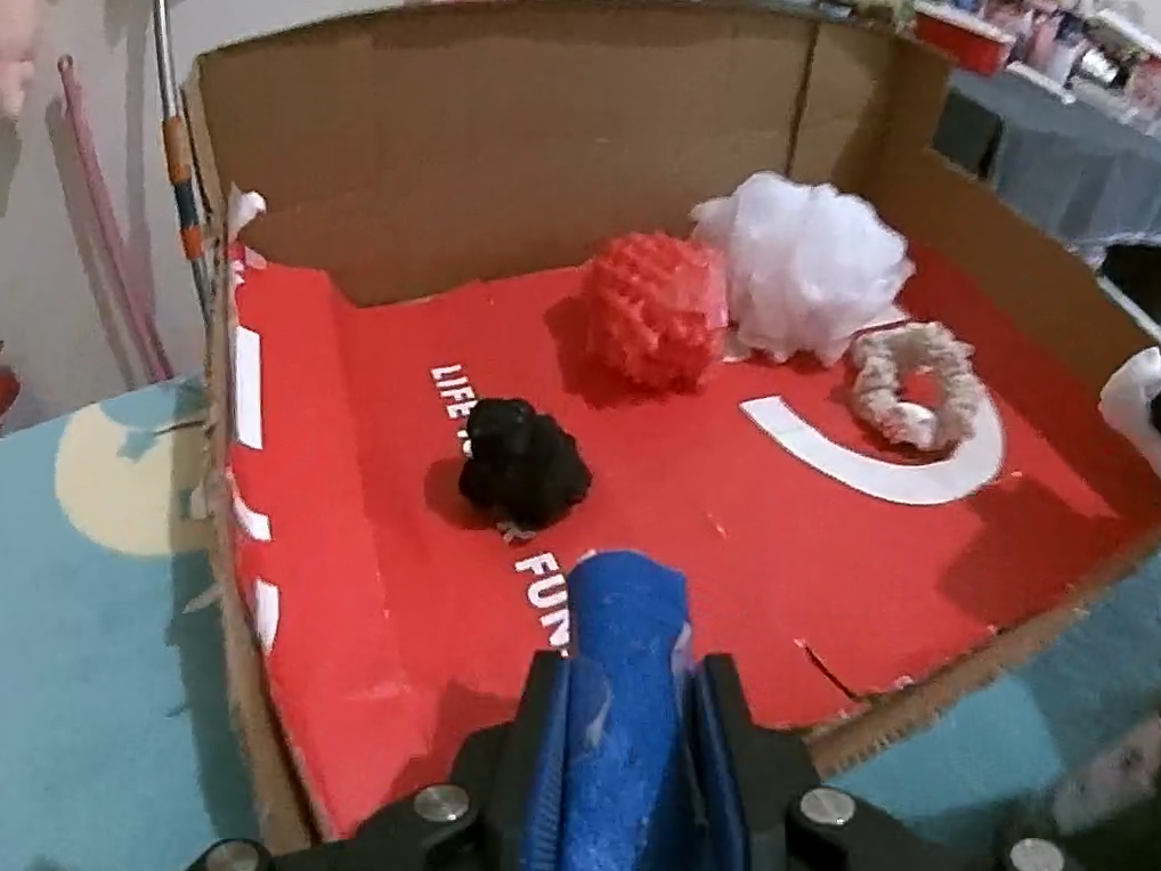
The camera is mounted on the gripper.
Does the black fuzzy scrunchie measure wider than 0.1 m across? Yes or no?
no
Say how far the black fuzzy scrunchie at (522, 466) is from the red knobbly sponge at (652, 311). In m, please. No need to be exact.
Close to 0.08 m.
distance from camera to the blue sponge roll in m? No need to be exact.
About 0.11 m from the camera.
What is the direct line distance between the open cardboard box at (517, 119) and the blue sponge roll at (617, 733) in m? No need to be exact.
~0.26 m
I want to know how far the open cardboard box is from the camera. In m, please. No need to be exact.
I'd estimate 0.26 m.
